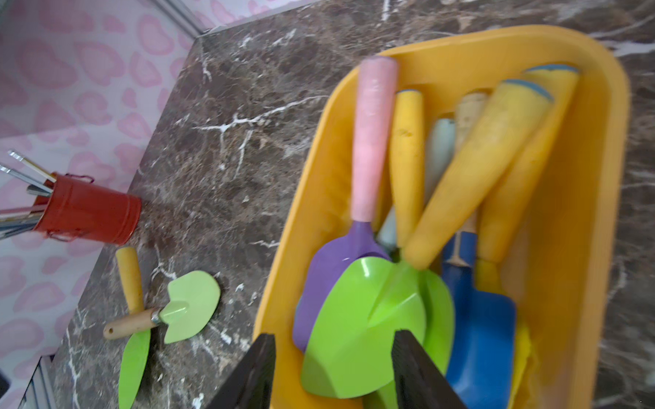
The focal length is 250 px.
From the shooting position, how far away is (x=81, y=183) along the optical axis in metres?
0.406

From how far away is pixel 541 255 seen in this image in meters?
0.144

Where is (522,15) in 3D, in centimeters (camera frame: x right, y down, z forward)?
(16.3, -14.7, 20.6)

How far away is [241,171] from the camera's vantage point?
340 millimetres

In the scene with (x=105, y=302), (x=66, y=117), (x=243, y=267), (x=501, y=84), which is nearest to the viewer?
(x=501, y=84)

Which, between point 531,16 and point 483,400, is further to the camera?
point 531,16

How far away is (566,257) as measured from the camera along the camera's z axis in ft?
0.399

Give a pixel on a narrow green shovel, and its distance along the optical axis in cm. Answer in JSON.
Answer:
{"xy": [134, 360], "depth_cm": 32.7}

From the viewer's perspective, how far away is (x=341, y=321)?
17.5 centimetres

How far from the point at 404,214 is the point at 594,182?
0.290ft

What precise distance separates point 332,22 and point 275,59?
9.8cm

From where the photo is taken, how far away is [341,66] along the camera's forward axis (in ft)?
0.978

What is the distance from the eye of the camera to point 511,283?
0.513 ft

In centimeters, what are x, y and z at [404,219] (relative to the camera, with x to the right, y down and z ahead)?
(5.2, 1.0, 16.5)

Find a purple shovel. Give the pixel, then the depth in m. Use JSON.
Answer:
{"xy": [334, 261], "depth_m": 0.193}

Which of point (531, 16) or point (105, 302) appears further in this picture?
point (105, 302)

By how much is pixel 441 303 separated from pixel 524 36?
0.146 m

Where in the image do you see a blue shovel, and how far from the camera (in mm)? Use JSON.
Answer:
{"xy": [479, 322], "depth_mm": 143}

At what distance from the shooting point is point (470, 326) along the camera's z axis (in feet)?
0.475

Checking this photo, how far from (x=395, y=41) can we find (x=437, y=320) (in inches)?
10.18
